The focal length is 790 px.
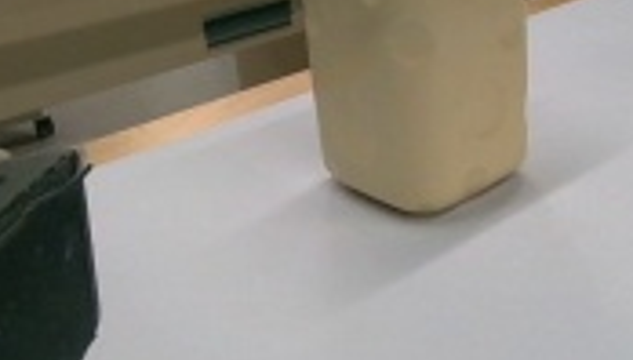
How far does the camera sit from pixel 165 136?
535 millimetres

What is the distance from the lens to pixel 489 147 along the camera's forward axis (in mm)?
358

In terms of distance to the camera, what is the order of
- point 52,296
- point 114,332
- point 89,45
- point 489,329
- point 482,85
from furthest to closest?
1. point 89,45
2. point 482,85
3. point 114,332
4. point 489,329
5. point 52,296

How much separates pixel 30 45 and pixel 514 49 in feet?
4.239

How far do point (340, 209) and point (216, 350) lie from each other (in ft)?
0.352

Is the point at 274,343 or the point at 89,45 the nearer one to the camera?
the point at 274,343

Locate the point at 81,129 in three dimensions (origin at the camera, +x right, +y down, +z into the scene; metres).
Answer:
(-0.652, -0.146, 2.271)

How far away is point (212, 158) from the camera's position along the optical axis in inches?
17.82

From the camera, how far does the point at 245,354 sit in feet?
0.945

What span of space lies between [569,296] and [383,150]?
4.02 inches

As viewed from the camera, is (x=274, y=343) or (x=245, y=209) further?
(x=245, y=209)

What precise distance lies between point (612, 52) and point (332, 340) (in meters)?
0.349

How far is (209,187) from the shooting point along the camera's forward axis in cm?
41.7

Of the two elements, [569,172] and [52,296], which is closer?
[52,296]

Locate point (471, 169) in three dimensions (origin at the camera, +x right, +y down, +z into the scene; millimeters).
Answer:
(71, -5, 354)

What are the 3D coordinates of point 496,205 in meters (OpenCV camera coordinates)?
(0.084, 0.012, 0.363)

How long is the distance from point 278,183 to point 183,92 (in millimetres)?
2009

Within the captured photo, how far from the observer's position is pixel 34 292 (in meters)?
0.082

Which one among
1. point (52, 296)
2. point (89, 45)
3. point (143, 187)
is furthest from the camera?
point (89, 45)

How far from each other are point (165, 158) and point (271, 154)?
0.205ft

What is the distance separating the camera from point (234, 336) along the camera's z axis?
0.299 metres

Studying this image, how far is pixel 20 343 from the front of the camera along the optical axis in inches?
3.11

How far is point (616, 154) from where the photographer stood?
1.290 feet
